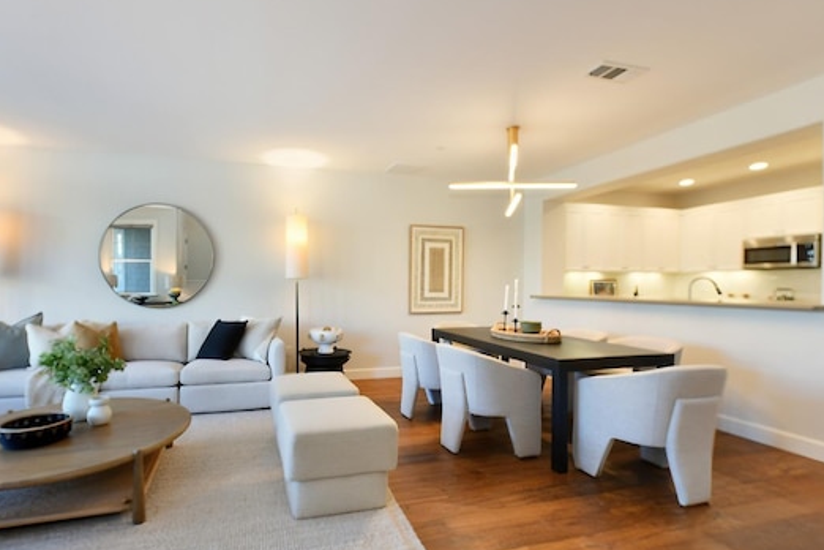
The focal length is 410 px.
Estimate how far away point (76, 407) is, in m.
2.486
